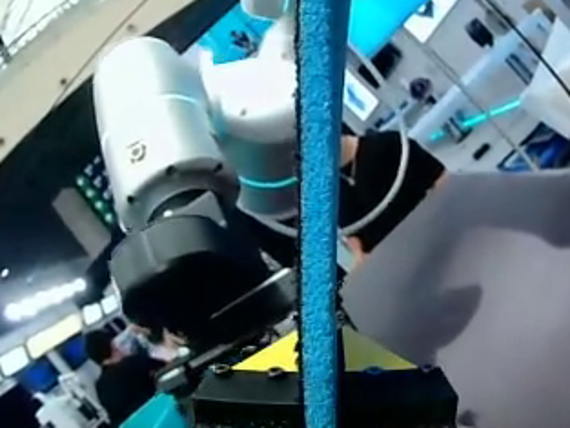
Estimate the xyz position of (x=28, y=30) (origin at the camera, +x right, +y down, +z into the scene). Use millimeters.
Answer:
(-3990, -2621, 4387)

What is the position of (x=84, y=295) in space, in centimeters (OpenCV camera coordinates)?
(-330.9, 138.6, 564.9)

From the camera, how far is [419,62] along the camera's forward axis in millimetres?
4397

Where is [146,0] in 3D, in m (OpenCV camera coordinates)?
(-2.137, -3.071, 4.816)

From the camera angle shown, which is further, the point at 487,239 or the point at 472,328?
the point at 487,239

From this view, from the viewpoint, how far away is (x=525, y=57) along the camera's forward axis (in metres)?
2.337

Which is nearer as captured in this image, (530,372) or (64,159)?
(530,372)

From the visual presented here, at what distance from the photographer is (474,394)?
0.276 meters

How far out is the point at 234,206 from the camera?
291 mm

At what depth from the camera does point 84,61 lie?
4.890 metres

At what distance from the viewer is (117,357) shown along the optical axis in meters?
1.838

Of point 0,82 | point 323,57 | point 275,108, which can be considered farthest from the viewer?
point 0,82

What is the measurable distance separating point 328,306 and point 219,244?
128 mm

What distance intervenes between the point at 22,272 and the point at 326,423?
6.945m

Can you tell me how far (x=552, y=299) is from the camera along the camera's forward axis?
0.914ft

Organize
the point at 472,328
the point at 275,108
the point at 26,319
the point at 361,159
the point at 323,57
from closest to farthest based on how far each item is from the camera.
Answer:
the point at 323,57
the point at 275,108
the point at 472,328
the point at 361,159
the point at 26,319

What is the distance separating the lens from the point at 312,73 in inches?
2.40

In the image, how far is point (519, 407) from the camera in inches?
8.68

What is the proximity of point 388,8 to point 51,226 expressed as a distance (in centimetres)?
615.9

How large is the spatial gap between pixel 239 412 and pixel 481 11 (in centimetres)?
389.2

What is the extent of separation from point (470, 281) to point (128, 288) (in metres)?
0.406

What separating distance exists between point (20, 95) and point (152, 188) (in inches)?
249.28

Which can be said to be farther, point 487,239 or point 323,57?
point 487,239
